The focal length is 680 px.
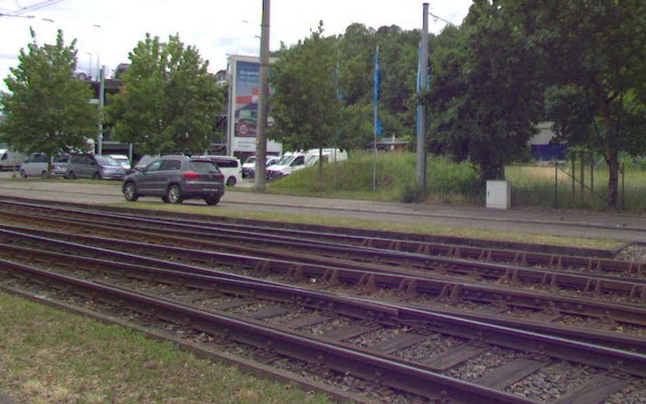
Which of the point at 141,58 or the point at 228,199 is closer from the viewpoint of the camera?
the point at 228,199

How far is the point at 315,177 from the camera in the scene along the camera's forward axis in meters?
35.8

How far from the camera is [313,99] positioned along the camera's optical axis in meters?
30.4

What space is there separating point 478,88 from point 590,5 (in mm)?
7439

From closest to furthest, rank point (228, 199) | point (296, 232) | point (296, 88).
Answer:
point (296, 232), point (228, 199), point (296, 88)

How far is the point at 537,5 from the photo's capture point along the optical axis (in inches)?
805

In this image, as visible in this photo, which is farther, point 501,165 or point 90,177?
point 90,177

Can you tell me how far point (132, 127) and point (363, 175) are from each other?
1287 cm

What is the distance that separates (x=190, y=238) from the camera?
13.6 m

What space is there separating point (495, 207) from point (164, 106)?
68.0 feet

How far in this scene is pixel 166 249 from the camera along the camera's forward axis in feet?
37.1

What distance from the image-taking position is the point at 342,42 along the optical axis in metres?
30.7

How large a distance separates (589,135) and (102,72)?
49.0 m

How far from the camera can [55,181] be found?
1854 inches

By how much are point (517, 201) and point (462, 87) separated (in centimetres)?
470

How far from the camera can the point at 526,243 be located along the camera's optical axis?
11.9m

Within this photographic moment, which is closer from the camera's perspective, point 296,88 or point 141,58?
point 296,88

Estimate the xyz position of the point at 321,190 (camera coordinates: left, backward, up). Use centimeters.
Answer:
(0, -3147, 56)

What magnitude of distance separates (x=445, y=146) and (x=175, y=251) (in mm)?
16287

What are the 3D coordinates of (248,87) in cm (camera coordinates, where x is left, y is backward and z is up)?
(706, -6581, 1084)

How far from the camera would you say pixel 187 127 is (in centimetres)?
3788

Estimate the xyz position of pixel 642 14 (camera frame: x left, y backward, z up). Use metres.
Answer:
(-9.70, -19.24, 5.49)

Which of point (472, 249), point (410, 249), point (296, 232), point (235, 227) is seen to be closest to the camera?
point (472, 249)
